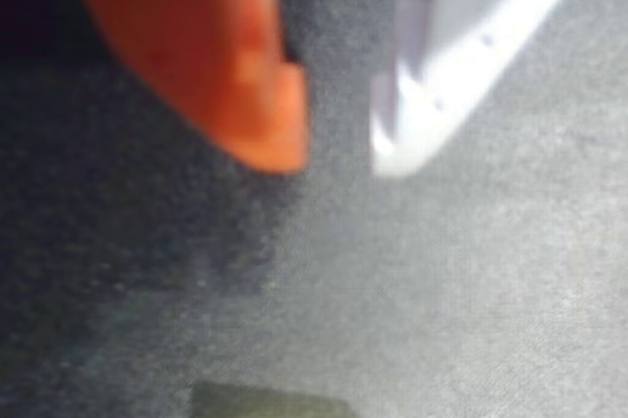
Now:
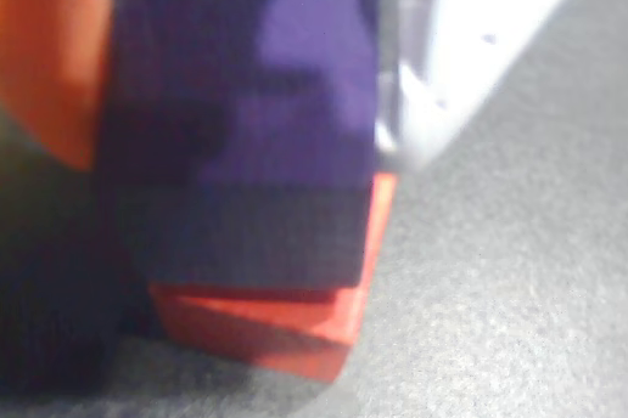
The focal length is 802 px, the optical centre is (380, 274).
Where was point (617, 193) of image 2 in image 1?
out of view
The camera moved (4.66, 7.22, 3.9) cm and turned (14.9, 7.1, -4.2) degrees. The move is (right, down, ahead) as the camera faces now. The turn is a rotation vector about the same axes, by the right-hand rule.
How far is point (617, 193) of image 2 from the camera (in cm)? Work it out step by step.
Match in image 1: out of view, so can't triangulate
Estimated depth: about 12.1 cm
